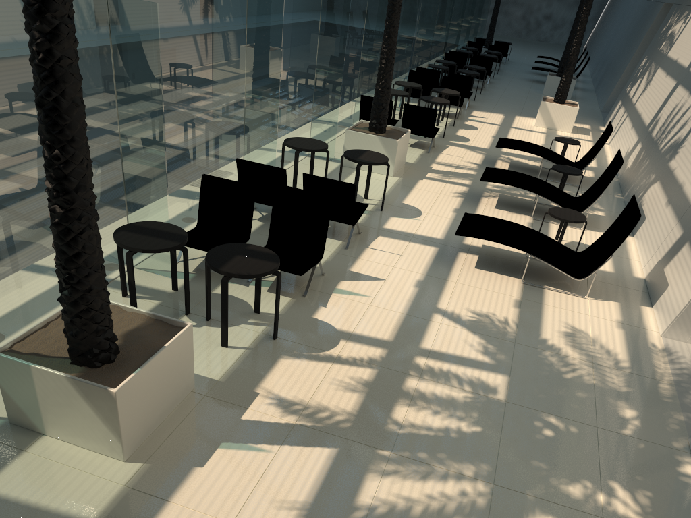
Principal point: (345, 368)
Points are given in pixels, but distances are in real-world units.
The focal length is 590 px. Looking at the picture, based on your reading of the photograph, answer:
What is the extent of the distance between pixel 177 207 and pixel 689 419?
6104 mm

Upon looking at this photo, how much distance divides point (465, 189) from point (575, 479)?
729cm

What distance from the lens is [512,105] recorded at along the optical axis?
18490mm

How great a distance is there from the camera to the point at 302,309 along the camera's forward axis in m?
6.38

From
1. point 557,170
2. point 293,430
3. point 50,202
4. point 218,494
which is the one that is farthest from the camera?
point 557,170

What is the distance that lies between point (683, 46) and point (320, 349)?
12.1 m

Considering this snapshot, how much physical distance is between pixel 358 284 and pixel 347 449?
2.91 m

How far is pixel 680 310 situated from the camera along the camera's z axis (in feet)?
21.9

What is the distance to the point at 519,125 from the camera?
1610cm

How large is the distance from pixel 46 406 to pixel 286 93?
7.15 m

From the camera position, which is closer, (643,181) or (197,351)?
(197,351)

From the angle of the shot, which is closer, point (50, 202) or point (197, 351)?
point (50, 202)

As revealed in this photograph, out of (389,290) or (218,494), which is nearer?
(218,494)

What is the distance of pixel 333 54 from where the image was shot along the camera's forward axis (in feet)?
33.4

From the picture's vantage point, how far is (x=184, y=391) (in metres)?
4.88

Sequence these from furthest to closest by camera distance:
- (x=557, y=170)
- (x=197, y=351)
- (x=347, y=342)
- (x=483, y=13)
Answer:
(x=483, y=13) → (x=557, y=170) → (x=347, y=342) → (x=197, y=351)

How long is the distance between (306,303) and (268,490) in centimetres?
280

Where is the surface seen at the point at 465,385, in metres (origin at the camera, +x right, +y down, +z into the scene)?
(1.13, 0.16, 5.57)

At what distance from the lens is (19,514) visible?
3.78 metres

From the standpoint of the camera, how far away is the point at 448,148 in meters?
13.0

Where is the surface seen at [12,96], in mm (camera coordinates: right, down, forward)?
(-2571, -2098, 4542)

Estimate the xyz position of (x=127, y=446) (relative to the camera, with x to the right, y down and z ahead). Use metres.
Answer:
(-1.56, 0.56, 4.23)

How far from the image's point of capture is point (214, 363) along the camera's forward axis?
212 inches
